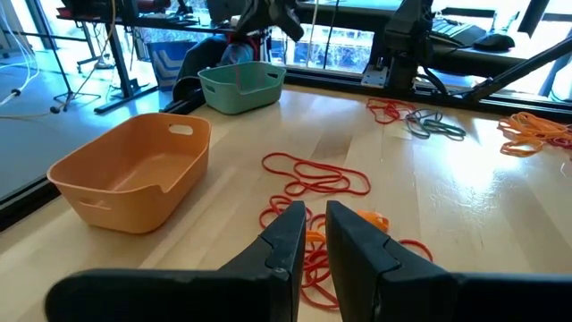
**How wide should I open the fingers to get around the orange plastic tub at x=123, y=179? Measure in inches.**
I'd put it at 6.0 inches.

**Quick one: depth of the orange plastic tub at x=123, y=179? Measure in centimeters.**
33.3 centimeters or so.

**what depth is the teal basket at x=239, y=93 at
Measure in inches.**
It's roughly 19.3 inches from the lens.

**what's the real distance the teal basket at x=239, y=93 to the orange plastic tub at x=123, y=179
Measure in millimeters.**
Approximately 234 millimeters.

